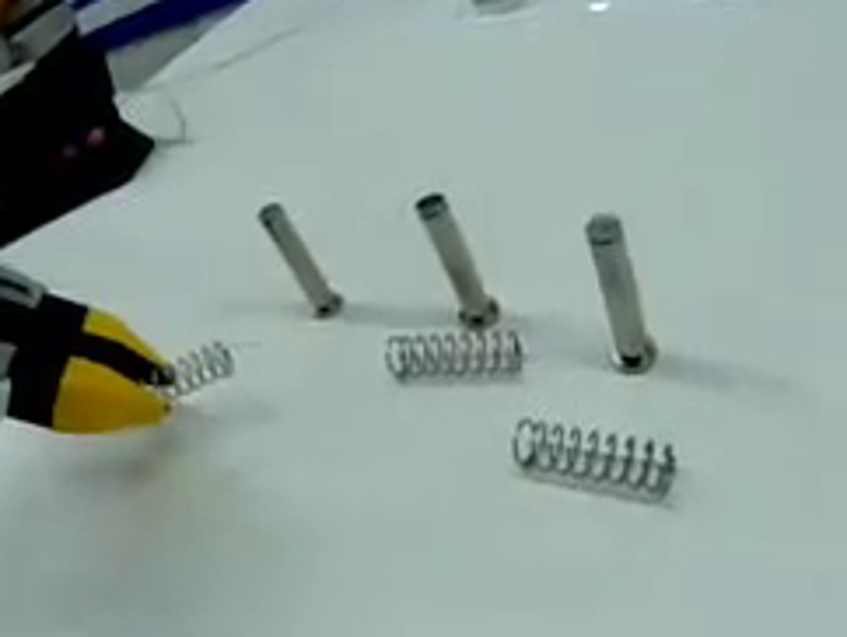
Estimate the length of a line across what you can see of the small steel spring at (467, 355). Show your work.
Actual span ≈ 5.3 cm
Edges: (386, 355), (523, 355)
Apparent span = 523 - 386 = 137 px
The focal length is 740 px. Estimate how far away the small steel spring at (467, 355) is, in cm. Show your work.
Depth = focal length · actual span / apparent span = 740 · 5.3 / 137 = 28.6 cm
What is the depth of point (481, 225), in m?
0.333
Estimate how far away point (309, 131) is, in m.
0.506
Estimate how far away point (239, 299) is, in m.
0.382
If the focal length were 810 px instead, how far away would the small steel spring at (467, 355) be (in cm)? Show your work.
Depth = focal length · actual span / apparent span = 810 · 5.3 / 137 = 31.3 cm
